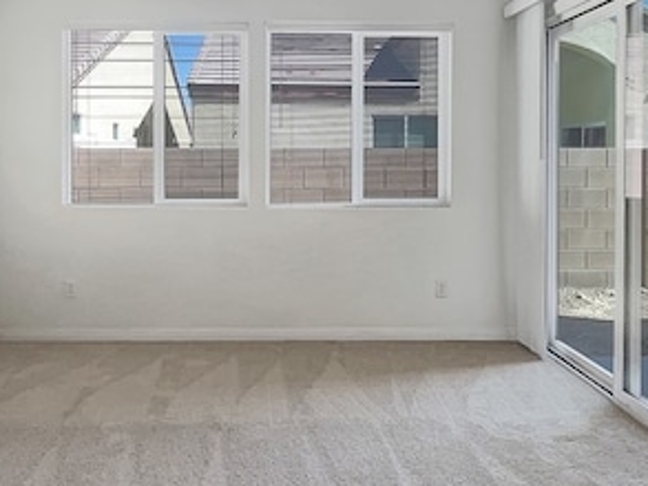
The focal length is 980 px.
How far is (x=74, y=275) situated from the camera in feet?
22.0

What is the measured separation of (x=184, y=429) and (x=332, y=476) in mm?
942

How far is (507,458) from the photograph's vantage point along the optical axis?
3.86 metres

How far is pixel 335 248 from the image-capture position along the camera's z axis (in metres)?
6.76

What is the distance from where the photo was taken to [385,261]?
6.78 m

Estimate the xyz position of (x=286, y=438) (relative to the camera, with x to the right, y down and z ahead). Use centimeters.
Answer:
(-16, 84, 415)

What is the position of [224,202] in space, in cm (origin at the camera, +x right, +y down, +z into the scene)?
(-68, -28, 677)

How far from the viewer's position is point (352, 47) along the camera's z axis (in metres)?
6.83

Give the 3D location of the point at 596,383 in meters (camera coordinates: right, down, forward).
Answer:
(1.42, 0.74, 5.17)

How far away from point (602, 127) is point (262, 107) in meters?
2.39

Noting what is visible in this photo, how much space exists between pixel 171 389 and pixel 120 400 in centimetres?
34

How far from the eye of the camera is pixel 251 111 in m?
6.77

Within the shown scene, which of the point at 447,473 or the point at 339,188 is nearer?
the point at 447,473

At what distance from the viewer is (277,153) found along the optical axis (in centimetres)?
683

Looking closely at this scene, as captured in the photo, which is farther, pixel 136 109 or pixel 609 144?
pixel 136 109

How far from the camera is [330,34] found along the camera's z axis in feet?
22.4

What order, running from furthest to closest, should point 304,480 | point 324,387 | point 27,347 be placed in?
1. point 27,347
2. point 324,387
3. point 304,480

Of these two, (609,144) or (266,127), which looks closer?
(609,144)

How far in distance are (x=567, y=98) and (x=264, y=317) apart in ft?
7.98

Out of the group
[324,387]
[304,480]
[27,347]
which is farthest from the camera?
[27,347]

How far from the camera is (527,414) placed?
15.1ft

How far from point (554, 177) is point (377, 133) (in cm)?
136

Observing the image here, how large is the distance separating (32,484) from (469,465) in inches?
64.8
